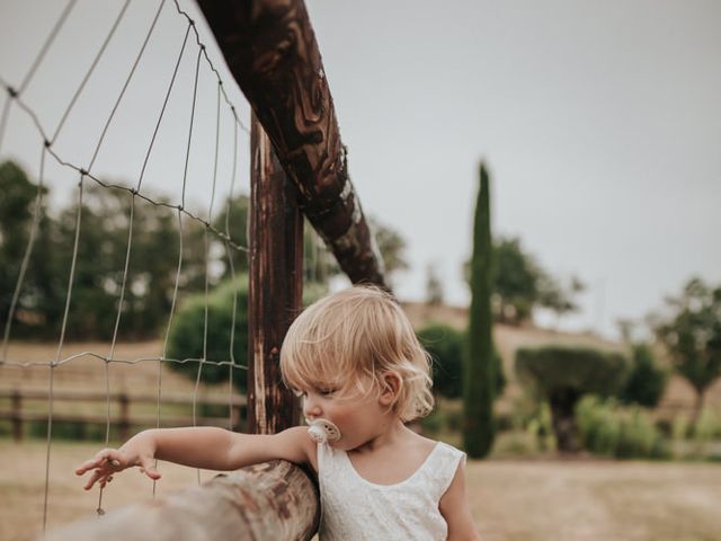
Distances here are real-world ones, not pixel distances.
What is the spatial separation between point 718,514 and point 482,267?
6.24 meters

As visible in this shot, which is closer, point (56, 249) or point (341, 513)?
point (341, 513)

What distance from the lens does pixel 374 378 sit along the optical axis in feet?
3.53

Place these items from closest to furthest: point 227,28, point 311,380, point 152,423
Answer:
1. point 227,28
2. point 311,380
3. point 152,423

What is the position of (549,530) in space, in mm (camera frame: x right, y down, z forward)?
(1966, 2705, 5613)

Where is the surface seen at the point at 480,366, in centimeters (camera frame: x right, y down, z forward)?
(252, 202, 1131)

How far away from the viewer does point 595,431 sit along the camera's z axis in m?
11.8

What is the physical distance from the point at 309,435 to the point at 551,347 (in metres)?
11.4

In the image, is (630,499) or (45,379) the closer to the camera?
(630,499)

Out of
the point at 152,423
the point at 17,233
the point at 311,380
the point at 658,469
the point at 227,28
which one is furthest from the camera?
the point at 17,233

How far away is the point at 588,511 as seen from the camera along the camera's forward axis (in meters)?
6.45

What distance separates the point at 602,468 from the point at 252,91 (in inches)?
423

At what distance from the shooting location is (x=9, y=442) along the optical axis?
10.2m

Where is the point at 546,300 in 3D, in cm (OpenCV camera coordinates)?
(1514, 242, 4375)

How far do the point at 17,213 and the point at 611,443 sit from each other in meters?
28.7

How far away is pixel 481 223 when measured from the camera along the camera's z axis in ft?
37.9

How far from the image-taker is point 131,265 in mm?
30094

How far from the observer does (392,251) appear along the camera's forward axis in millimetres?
38625

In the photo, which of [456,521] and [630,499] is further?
[630,499]

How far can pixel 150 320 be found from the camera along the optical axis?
2991cm

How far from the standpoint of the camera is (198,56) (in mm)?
1205

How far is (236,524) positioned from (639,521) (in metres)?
6.73

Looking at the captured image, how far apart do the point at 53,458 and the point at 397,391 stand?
9430 mm
